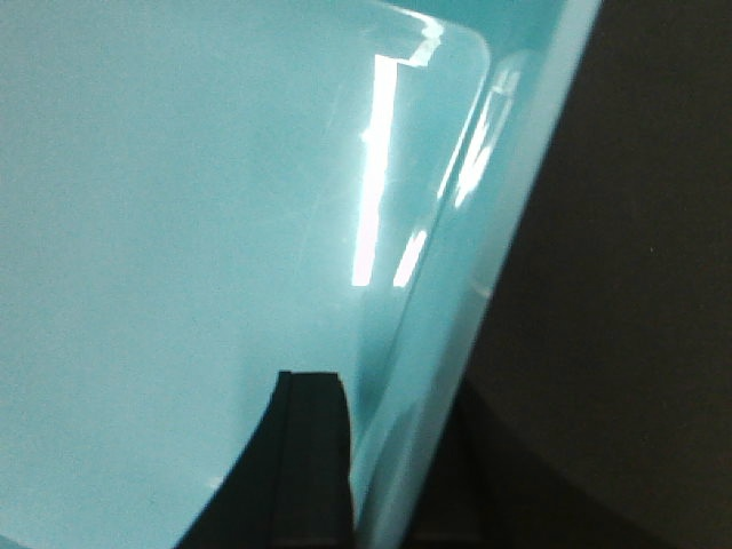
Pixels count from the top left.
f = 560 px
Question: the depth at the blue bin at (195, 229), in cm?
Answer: The blue bin at (195, 229) sits about 17.2 centimetres away.

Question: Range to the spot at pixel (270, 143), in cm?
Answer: The camera is 16.7 centimetres from the spot at pixel (270, 143).

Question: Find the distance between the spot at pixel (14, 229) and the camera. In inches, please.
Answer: 6.9 inches, roughly.

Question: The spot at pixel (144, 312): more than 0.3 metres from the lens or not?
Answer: no

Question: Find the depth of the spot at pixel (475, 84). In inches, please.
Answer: The camera is 6.3 inches from the spot at pixel (475, 84).

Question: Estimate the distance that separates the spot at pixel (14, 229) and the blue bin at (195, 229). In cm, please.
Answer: About 5.7 centimetres.

